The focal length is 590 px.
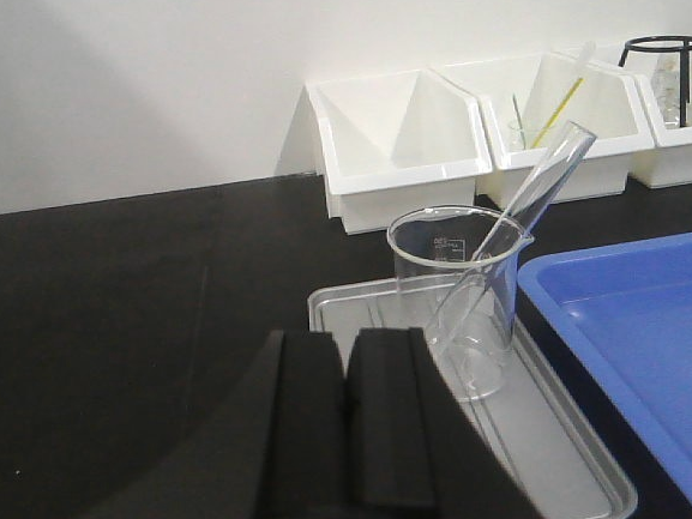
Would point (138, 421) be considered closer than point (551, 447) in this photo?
No

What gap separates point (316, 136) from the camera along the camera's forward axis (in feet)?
2.122

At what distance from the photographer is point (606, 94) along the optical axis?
23.60 inches

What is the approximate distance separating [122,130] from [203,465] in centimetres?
70.6

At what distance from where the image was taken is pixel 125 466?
0.346 metres

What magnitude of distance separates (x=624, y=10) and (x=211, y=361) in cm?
66.4

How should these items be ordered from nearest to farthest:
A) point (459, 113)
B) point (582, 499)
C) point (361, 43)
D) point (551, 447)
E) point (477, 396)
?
point (582, 499) < point (551, 447) < point (477, 396) < point (459, 113) < point (361, 43)

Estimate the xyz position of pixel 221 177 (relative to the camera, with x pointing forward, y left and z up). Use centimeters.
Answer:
(75.4, 16.1, 10.5)

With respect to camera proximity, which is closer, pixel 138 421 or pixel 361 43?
pixel 138 421

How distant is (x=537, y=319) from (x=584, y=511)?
15.8cm

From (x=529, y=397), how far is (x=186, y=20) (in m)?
0.556

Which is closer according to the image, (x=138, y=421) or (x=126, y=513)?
(x=126, y=513)

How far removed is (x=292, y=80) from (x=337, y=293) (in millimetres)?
346

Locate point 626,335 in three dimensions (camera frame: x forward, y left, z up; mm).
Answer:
(402, -188, -50)

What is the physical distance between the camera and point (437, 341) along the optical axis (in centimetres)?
34.1

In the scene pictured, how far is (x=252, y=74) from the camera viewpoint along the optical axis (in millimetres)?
702

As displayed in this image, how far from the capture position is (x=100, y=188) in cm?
73.9

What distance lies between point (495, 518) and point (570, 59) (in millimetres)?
713

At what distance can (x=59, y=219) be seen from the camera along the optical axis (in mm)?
694

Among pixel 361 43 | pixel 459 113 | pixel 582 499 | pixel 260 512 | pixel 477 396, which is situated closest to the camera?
pixel 260 512

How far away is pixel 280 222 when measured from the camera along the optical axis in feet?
2.058

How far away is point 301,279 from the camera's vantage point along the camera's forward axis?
51.3 cm

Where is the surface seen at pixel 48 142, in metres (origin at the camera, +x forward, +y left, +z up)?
(0.705, 0.358, 0.142)
